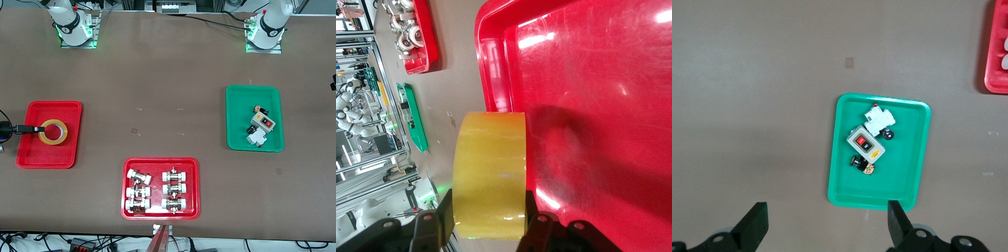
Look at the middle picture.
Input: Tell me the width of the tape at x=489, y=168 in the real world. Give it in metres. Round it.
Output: 0.05 m
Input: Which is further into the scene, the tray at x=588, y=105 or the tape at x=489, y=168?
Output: the tray
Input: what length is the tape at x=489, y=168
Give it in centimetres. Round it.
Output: 9 cm
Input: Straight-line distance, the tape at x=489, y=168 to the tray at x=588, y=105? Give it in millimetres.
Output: 106 mm
